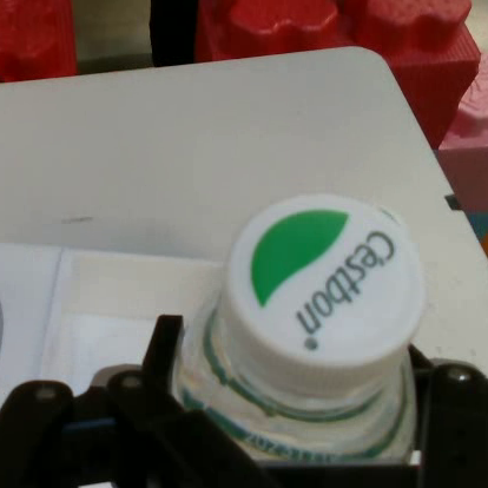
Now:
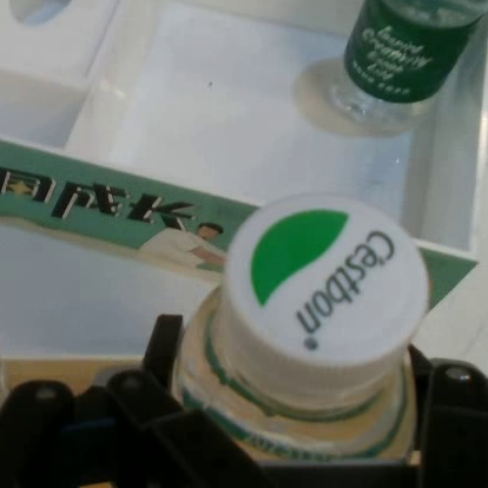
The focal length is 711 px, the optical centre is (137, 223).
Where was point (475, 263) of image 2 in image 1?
out of view
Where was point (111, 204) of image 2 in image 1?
out of view
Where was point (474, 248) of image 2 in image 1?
out of view
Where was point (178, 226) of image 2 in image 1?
out of view
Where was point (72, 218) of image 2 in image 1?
out of view
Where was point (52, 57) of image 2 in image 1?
out of view
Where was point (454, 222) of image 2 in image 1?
out of view
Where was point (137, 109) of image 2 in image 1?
hidden
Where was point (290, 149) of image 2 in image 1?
hidden
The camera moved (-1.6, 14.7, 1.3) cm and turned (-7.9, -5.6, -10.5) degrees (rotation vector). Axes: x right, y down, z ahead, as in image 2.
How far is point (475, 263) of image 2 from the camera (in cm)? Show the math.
Match in image 1: out of view, so can't triangulate
Estimated depth: about 31.6 cm
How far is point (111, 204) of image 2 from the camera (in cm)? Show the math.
Match in image 1: out of view, so can't triangulate
Estimated depth: about 37.2 cm
